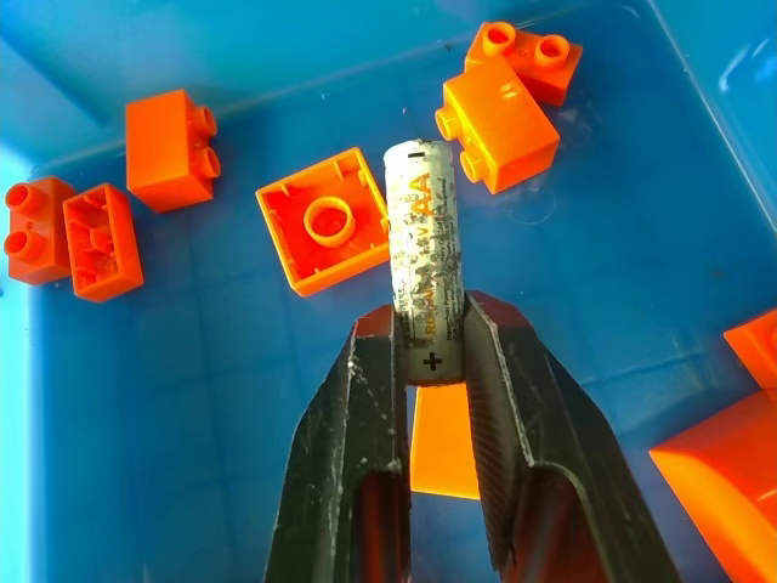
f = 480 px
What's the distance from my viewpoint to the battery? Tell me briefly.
The distance from the camera to the battery is 0.094 metres.
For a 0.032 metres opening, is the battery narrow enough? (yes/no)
yes
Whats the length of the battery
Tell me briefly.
In real life, the battery is about 0.048 metres long.
